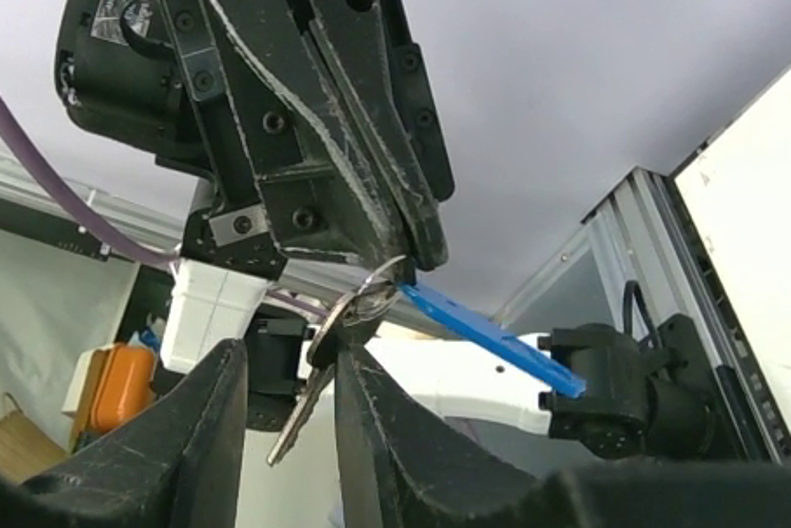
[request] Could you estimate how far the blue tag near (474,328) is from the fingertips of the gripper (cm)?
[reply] Estimated at 4.7 cm.
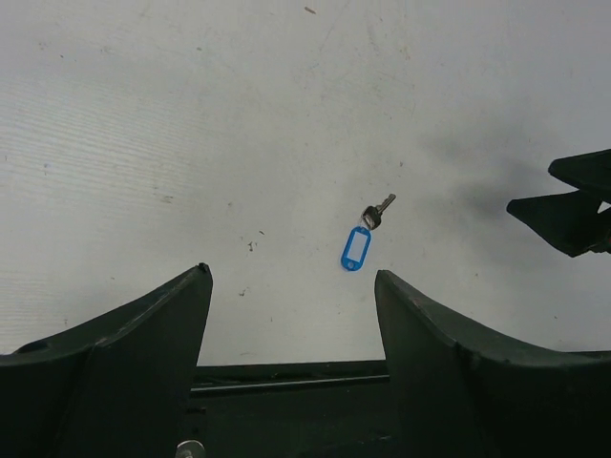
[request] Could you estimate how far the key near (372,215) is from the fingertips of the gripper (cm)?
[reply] Estimated at 26.8 cm.
